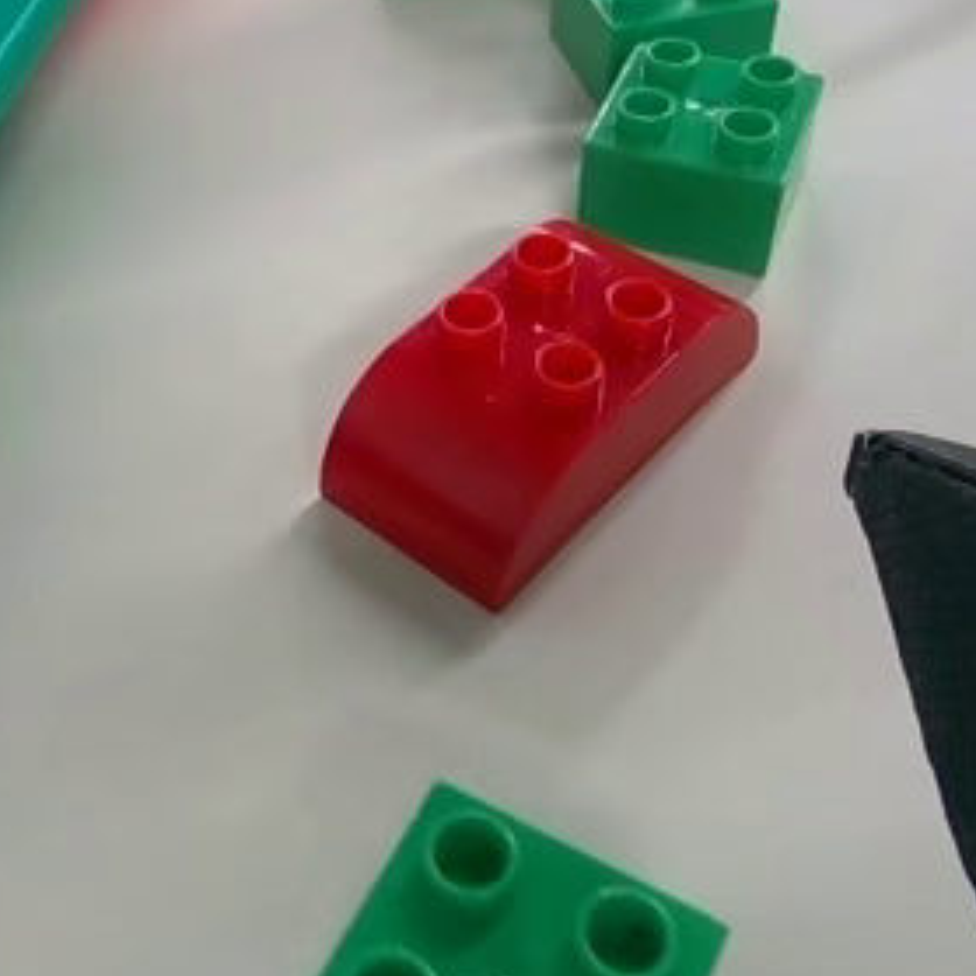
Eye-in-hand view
Would you mind estimating how wide the red block @ (494, 428) is?
a: 7.3 cm
b: 1.6 cm
c: 3.4 cm
-> c
Longest visible extent of the red block @ (494, 428)?
a: 2.7 cm
b: 5.2 cm
-> b
Need depth of the red block @ (494, 428) from the camera.
a: 17.9 cm
b: 26.4 cm
-> a
